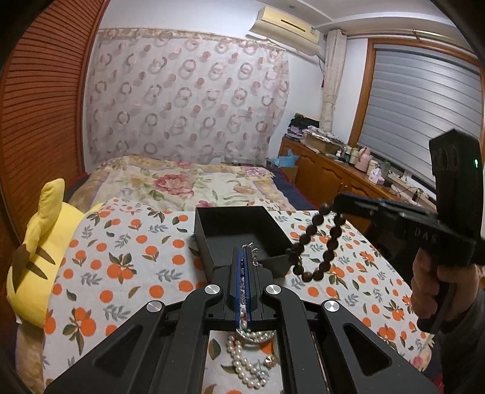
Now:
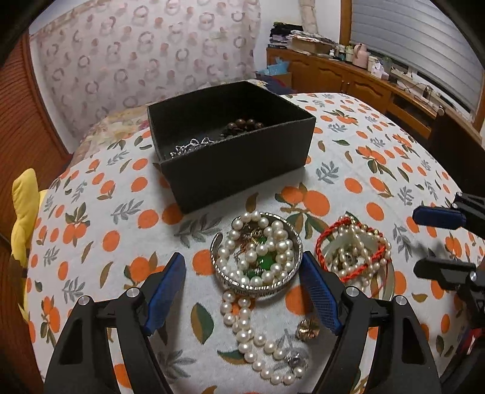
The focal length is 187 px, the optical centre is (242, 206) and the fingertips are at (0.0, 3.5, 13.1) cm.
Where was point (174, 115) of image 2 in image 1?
[213, 218]
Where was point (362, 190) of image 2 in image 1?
[318, 295]
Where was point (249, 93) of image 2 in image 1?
[262, 218]
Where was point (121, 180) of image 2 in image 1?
[163, 250]
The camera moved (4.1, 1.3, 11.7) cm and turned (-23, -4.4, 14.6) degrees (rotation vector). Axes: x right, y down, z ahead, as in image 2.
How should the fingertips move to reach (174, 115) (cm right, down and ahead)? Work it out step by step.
Same point in image 1: (213, 218)
Lens distortion: too large to triangulate
Estimated depth ≈ 19.1 cm
Right of the camera ≈ -8.0 cm
Down from the camera ≈ -10.7 cm
From the fingertips = (right, down, depth) − fingertips = (-8.0, -10.7, 19.1) − (0.0, 3.5, 13.1) = (-8.0, -14.2, 6.0) cm
Would closing now pinch that exact spot? no
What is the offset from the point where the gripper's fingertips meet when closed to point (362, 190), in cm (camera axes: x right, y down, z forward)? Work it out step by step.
Same point in image 1: (318, 295)
Lens distortion: too large to triangulate
Estimated depth ≈ 16.0 cm
Right of the camera ≈ 12.2 cm
Down from the camera ≈ -1.6 cm
From the fingertips = (right, down, depth) − fingertips = (12.2, -1.6, 16.0) − (0.0, 3.5, 13.1) = (12.2, -5.1, 2.9) cm
Would closing now pinch that exact spot? no
